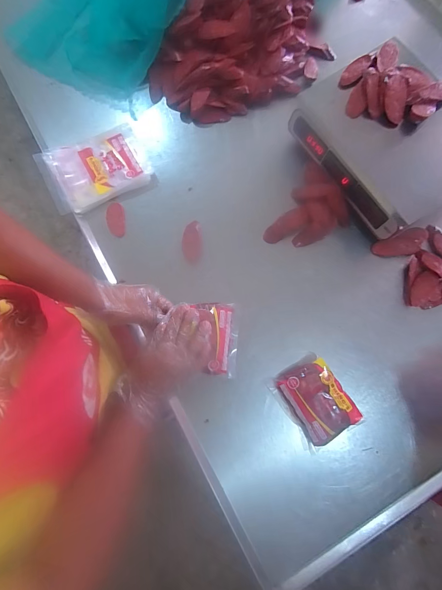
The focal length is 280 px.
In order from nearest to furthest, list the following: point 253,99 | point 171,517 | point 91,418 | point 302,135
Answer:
point 91,418
point 302,135
point 253,99
point 171,517

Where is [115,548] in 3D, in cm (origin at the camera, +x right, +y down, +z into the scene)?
(-42.7, 102.6, 115.2)

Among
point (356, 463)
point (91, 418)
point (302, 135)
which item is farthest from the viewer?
point (302, 135)

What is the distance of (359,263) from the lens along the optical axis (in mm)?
620

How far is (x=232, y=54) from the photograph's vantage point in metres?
0.681

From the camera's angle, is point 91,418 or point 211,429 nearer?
point 91,418

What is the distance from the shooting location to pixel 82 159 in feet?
2.164

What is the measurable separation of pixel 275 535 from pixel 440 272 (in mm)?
587

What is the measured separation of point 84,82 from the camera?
2.410 ft

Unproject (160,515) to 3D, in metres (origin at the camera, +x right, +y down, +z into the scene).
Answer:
(-0.257, 0.936, 1.210)

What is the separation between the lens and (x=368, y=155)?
58.1 centimetres

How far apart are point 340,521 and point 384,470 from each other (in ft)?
0.388

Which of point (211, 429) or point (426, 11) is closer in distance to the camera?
point (211, 429)

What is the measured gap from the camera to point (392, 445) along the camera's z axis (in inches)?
20.76

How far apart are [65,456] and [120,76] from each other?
0.835 m

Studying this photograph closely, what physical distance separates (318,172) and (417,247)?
0.867 feet

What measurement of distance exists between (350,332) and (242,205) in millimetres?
359

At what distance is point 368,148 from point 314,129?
0.397 feet

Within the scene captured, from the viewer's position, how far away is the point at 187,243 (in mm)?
652

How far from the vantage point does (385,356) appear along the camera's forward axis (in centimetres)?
57.1

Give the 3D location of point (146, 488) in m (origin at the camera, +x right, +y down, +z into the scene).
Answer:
(-0.327, 0.852, 1.257)

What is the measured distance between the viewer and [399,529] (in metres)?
1.205

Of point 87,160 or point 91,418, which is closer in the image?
point 91,418
